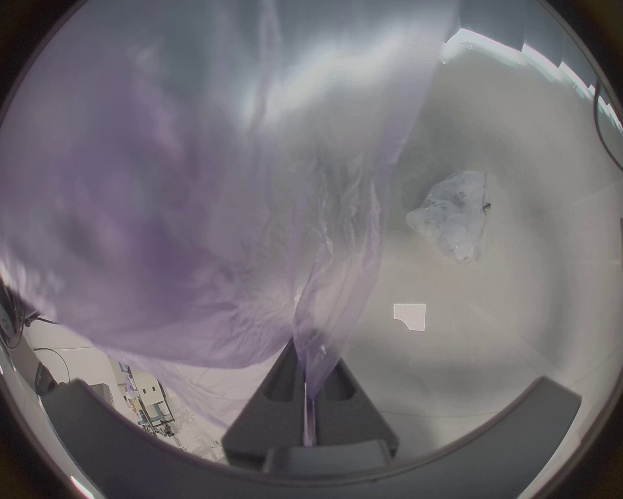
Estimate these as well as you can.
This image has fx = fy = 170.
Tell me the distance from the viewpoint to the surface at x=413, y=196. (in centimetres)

Somewhere near 21.4 centimetres.

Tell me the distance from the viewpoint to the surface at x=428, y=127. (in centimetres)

Somewhere near 20.7 centimetres.

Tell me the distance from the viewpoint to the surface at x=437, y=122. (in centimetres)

Somewhere near 19.9 centimetres.

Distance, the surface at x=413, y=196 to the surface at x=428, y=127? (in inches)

About 5.3 inches.

